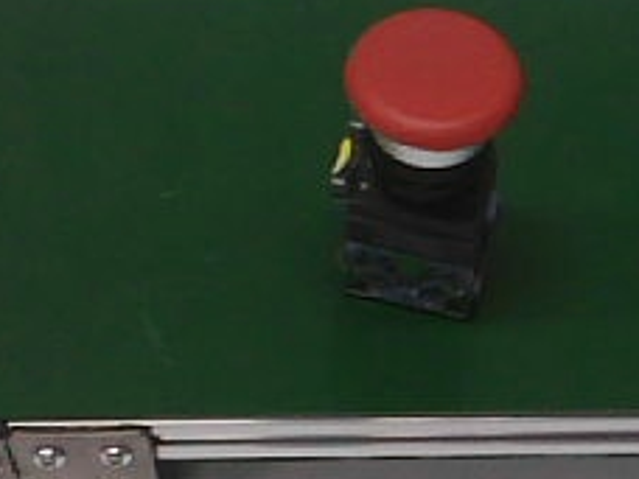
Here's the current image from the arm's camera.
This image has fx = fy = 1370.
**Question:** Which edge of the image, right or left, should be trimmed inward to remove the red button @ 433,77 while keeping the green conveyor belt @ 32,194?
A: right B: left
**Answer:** A: right

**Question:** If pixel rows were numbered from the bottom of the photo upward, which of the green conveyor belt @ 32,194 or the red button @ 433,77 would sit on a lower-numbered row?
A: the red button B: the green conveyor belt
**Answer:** B: the green conveyor belt

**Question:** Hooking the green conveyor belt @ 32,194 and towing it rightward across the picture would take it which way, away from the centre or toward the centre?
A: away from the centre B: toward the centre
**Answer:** B: toward the centre

